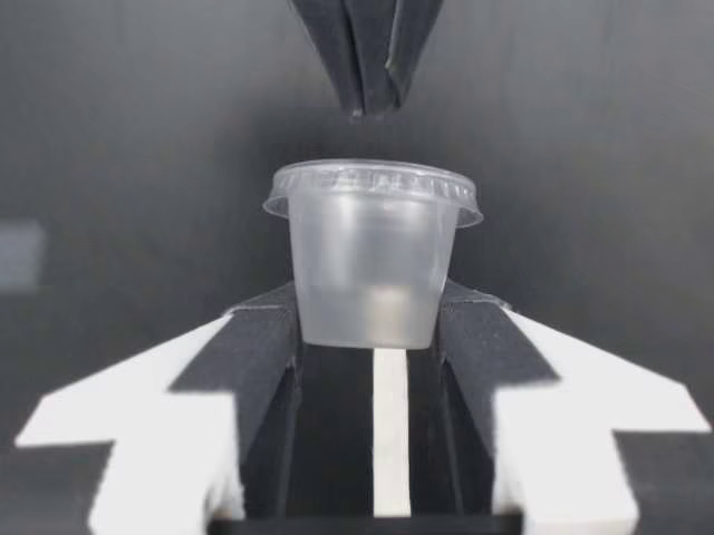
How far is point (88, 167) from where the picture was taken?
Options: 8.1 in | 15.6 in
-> 8.1 in
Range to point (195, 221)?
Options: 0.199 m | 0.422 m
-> 0.199 m
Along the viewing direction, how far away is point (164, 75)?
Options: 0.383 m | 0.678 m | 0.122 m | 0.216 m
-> 0.216 m
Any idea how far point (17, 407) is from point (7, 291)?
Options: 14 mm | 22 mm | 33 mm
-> 33 mm
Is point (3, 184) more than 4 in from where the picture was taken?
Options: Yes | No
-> Yes
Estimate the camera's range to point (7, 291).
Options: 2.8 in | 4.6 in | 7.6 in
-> 7.6 in
